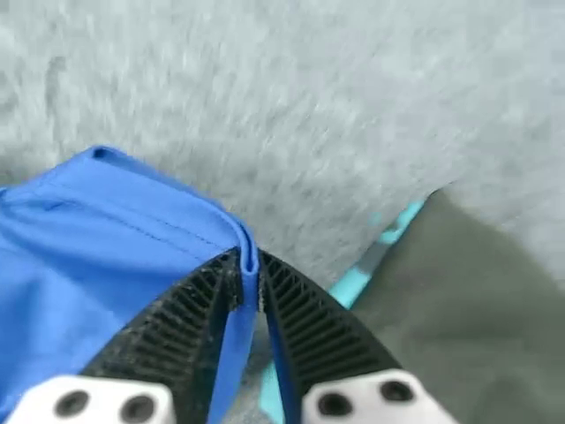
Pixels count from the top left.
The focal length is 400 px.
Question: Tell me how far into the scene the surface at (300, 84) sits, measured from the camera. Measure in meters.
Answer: 0.213 metres.

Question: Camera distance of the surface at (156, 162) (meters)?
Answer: 0.209 metres.

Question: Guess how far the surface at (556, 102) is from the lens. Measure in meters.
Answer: 0.234 metres.

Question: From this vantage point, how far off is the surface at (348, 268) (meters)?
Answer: 0.232 metres.

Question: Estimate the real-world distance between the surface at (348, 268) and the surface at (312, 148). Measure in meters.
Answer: 0.072 metres.

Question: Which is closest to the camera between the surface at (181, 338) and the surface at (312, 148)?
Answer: The surface at (181, 338).

